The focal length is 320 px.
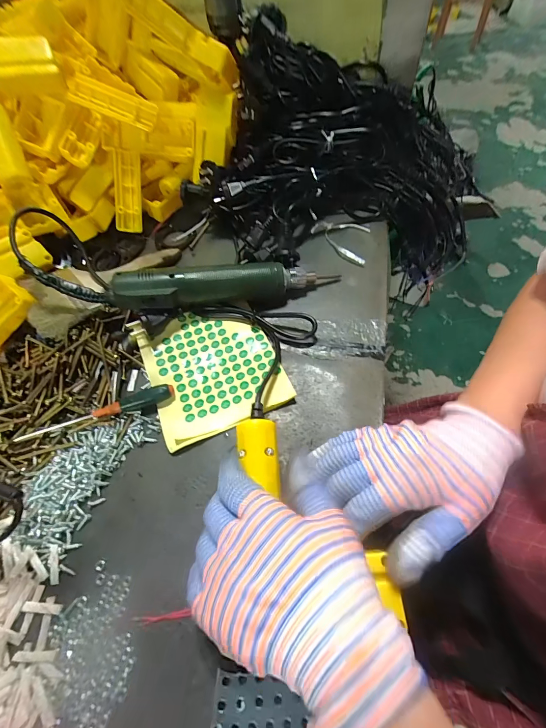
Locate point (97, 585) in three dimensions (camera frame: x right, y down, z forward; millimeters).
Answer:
(-136, 172, 247)

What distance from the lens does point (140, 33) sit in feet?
1.430

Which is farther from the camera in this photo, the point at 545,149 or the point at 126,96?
the point at 545,149

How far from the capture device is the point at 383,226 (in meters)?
0.442

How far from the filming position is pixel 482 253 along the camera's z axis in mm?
1455

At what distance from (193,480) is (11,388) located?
0.213 meters

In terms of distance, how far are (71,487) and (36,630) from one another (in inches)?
3.91

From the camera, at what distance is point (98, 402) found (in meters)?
0.326

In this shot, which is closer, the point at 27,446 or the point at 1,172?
the point at 27,446

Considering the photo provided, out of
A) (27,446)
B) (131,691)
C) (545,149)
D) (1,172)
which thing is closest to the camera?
(131,691)

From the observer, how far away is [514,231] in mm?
1483

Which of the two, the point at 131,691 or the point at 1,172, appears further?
the point at 1,172

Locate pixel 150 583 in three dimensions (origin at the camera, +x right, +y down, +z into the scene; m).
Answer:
(-0.095, 0.170, 0.247)

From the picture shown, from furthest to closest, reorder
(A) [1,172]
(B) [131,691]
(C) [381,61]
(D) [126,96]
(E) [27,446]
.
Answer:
(C) [381,61], (D) [126,96], (A) [1,172], (E) [27,446], (B) [131,691]

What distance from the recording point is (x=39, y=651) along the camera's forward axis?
0.747 feet

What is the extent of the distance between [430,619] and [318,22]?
0.807m

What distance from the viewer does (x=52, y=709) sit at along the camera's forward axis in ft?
0.696

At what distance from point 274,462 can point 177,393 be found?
13.4 cm

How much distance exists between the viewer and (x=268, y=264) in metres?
0.363

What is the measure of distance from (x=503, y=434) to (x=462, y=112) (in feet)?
9.013

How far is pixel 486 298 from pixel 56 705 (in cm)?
156.4

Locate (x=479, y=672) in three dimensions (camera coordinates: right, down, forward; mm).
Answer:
(157, 234, 242)

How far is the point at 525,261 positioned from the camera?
140.1 centimetres
